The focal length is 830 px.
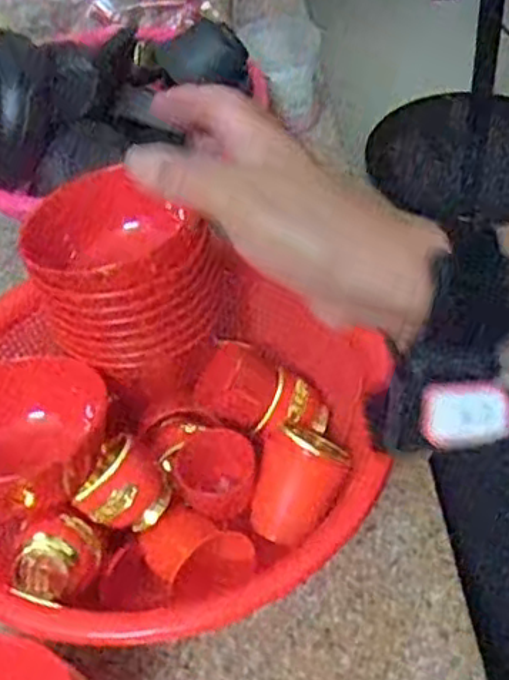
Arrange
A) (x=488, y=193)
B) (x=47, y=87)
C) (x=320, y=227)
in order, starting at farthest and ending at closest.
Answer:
(x=488, y=193), (x=47, y=87), (x=320, y=227)

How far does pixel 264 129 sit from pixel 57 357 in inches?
7.79

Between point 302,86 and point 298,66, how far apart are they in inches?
0.83

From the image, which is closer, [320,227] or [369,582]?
[320,227]

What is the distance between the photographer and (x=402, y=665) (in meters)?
0.434

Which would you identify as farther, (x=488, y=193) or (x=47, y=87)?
(x=488, y=193)

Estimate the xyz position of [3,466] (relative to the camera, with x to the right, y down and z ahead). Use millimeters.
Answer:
(-140, 71, 467)

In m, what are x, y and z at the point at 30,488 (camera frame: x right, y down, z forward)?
(-0.116, 0.077, 0.433)

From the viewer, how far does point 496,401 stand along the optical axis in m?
0.335

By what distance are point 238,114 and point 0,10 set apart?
27.18 inches

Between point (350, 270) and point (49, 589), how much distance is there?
0.224 meters

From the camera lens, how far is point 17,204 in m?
0.625

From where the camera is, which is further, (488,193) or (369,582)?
(488,193)

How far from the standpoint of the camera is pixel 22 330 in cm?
47.3

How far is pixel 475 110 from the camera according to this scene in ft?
5.073

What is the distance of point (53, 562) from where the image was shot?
41.9 centimetres

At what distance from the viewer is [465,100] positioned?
1542 millimetres

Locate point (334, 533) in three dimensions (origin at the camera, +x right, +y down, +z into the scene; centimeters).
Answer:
(3.8, 9.1, 38.7)

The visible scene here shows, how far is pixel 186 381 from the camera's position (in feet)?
1.586

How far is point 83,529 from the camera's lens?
437mm

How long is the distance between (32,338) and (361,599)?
23.7 centimetres

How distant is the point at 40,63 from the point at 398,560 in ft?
1.381

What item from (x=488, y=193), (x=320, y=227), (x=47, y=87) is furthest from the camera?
(x=488, y=193)
